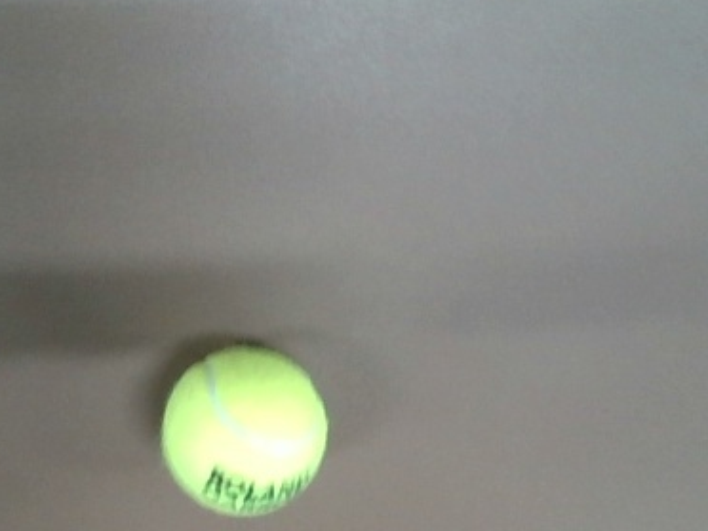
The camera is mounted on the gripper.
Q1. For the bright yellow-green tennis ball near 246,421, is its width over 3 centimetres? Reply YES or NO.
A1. YES

